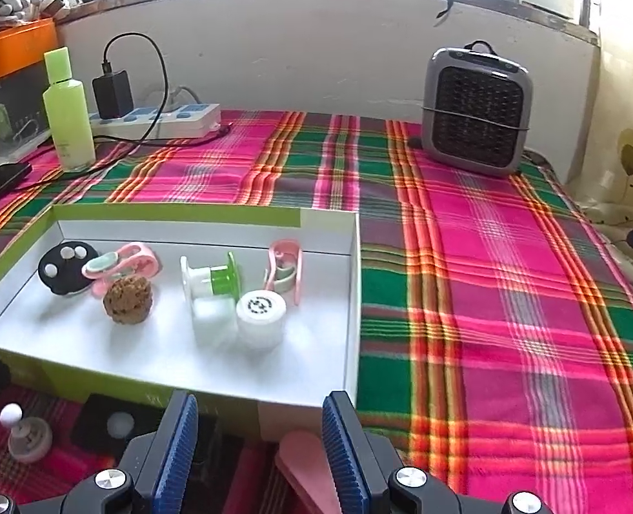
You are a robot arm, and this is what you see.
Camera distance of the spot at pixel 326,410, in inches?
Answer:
Looks like 4in.
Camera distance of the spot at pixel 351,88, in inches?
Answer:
Looks like 24in.
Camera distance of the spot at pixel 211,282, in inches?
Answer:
Looks like 9in.
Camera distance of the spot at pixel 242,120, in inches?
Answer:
Looks like 21in.
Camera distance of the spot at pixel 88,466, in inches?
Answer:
Looks like 6in.
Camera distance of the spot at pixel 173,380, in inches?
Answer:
Looks like 7in.
